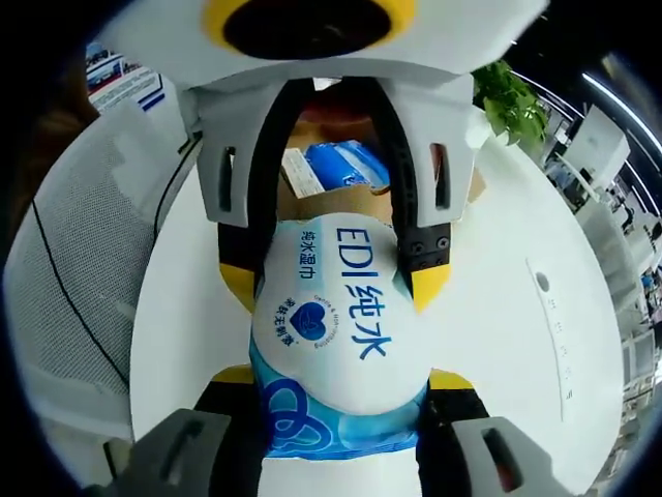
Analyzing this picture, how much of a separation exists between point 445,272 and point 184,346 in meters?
0.227

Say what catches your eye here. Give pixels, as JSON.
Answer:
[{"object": "green plant", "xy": [506, 103]}, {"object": "white mesh chair", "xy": [93, 270]}, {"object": "cardboard shoe box", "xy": [340, 186]}]

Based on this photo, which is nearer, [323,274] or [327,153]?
[323,274]

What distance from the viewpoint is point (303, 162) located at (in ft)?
0.705

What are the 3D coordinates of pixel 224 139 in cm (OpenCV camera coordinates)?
(-4.4, -4.8, 6.3)

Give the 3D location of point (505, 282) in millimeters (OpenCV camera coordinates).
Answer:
(230, 21, 245)

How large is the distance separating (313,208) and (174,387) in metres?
0.213

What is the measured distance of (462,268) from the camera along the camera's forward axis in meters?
0.246

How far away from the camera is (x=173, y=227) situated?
0.230 m

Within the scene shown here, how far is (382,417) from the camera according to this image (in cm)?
6.6

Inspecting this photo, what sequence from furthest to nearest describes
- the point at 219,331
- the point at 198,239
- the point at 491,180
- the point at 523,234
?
the point at 491,180
the point at 523,234
the point at 198,239
the point at 219,331

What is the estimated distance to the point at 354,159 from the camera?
235 millimetres

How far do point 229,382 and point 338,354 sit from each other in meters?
0.048

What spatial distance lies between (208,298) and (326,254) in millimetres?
159

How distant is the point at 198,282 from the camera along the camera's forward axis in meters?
0.198

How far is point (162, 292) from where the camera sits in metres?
0.184

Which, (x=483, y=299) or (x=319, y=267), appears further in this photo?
(x=483, y=299)

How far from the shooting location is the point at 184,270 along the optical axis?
20.2 cm
